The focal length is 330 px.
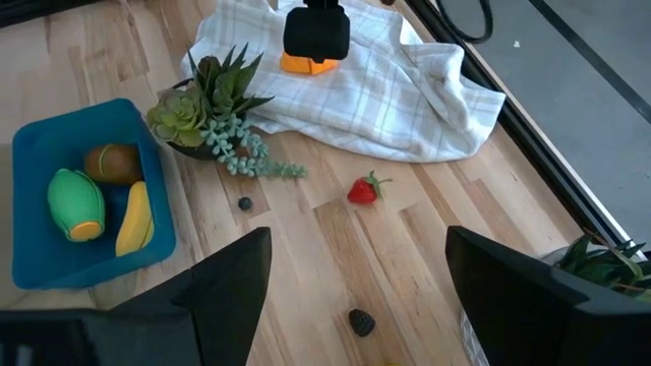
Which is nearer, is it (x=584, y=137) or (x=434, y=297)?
(x=434, y=297)

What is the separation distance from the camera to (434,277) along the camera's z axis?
0.360 m

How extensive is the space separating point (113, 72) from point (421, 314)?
1.715 feet

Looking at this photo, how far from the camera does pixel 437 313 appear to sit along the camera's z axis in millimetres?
345

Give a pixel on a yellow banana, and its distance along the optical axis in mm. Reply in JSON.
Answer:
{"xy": [135, 218], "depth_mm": 351}

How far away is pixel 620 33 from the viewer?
169.8 cm

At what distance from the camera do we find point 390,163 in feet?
1.361

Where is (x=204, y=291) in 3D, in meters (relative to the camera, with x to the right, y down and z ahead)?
(-0.025, 0.021, 0.064)

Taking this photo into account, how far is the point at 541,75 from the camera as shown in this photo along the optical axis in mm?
1592

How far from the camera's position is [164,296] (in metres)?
0.062

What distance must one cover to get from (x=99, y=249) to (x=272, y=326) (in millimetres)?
214

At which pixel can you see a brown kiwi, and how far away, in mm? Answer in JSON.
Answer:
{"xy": [113, 164], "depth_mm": 360}

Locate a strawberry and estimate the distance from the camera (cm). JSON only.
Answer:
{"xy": [363, 190], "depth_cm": 37.5}

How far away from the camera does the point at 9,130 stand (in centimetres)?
43.1

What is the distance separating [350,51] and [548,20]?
183.5cm

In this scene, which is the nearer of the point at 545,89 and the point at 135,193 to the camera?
the point at 135,193

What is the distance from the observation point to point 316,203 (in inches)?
15.50

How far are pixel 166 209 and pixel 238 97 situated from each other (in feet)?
0.495

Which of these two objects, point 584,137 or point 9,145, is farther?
point 584,137

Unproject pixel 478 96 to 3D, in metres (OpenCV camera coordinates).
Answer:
(0.191, -0.117, 0.431)
